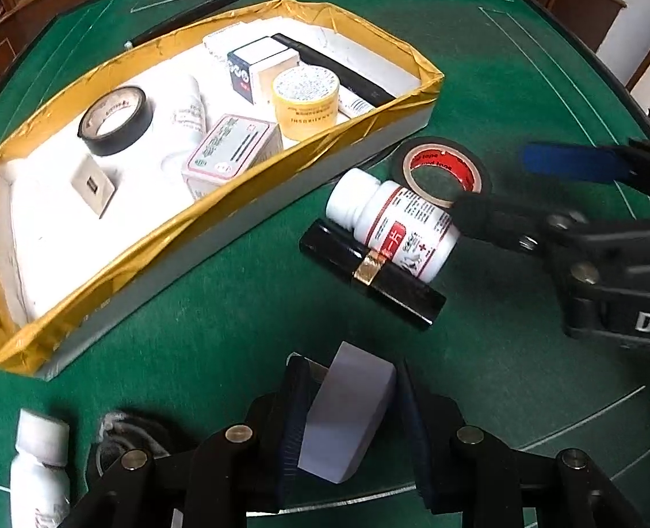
The distance between the lens and the pale block located at [346, 413] is 10.2 cm.
The estimated distance from the red-cored tape roll located at [441, 172] to the gold-rimmed tray located at [418, 68] is 6.9 cm.
Comparing the labelled pill bottle located at [395, 224] with the yellow tub located at [306, 95], the nearer to the camera is the labelled pill bottle.
The photo places pixel [423, 276] at a depth of 15.7 cm.
Along the optical axis, pixel [436, 38] is offset behind the gold-rimmed tray located at [418, 68] by 9.8 cm.
The camera is separated from the red-cored tape roll located at [441, 172] by 20.7 cm.
